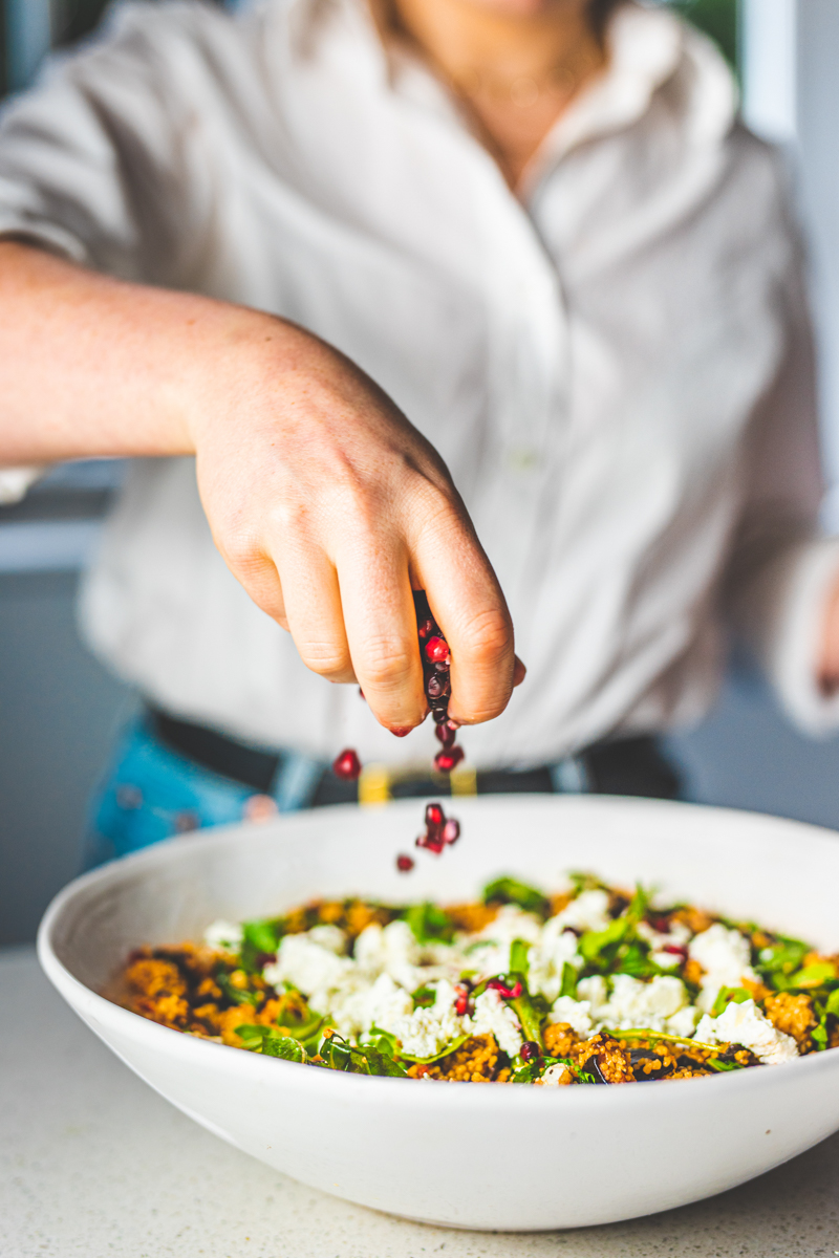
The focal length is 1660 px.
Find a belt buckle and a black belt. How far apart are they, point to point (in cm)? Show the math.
Belt buckle: pixel (390, 776), depth ≈ 85.0 cm
Black belt: pixel (587, 762), depth ≈ 91.0 cm
Gap across the image ≈ 10.7 cm
Depth gap = 91.0 − 85.0 = 6.0 cm
Straight-line distance = √(gap across the image² + depth gap²) = √(10.7² + 6.0²) = 12.3 cm
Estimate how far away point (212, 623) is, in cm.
86.8
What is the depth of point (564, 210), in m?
0.887
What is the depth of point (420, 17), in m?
0.909
